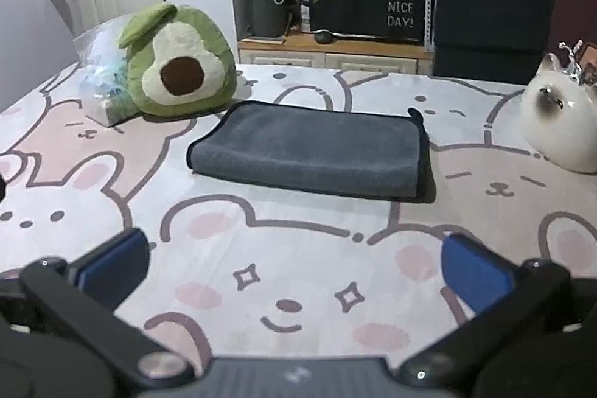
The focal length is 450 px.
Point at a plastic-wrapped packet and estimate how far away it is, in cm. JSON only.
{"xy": [106, 100], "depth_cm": 67.8}
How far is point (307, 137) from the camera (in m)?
0.618
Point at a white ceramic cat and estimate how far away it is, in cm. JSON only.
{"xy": [572, 122], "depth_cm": 50.4}
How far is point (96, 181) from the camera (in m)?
0.572
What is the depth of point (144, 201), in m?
0.530
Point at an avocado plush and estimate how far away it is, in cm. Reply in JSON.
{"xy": [180, 56], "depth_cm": 68.5}
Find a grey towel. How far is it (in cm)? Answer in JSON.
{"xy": [366, 155], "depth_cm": 57.1}
